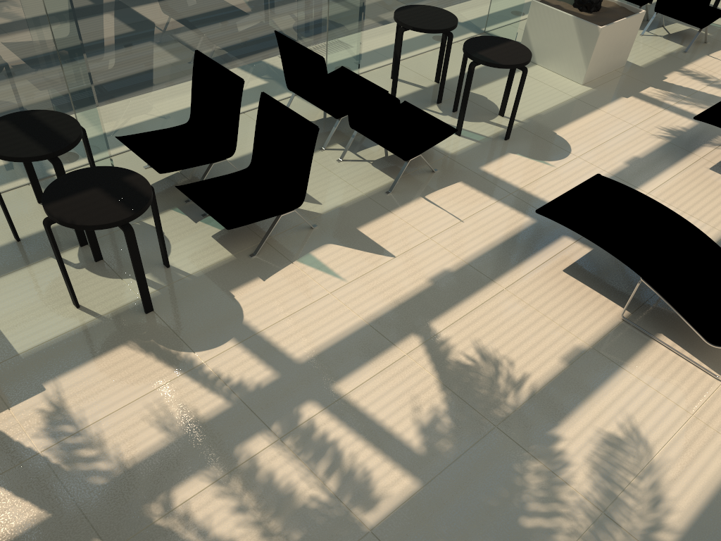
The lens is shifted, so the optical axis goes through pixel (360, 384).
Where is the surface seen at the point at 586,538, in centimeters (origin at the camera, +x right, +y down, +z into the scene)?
(130, 88, 352)

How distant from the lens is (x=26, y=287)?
14.8 ft

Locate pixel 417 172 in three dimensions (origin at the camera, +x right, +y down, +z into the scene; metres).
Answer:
(0.55, -2.05, 5.92)

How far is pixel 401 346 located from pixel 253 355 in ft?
3.45

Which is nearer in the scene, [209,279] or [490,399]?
[490,399]

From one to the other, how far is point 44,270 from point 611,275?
4.50m

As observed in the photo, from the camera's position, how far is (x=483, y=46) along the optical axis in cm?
606

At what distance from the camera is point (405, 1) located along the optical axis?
7.02 metres

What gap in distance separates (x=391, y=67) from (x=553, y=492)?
5.85 m

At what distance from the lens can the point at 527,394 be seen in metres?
4.19

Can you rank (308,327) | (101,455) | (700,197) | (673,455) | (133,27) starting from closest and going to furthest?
1. (101,455)
2. (673,455)
3. (308,327)
4. (133,27)
5. (700,197)

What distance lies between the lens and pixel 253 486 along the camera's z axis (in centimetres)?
358

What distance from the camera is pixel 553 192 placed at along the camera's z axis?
5870mm

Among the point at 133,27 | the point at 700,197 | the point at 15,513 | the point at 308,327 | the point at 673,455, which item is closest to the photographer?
the point at 15,513

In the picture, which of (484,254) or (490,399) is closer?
(490,399)

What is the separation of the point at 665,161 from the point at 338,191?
11.6 feet

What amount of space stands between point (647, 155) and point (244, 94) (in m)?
4.25

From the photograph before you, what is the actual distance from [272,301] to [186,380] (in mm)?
939

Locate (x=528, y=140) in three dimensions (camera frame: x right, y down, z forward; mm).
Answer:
(1775, -2580, 6487)

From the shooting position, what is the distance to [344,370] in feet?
13.8

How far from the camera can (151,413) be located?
12.7 feet

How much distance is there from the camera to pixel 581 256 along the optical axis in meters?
5.26

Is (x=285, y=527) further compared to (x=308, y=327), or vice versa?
(x=308, y=327)
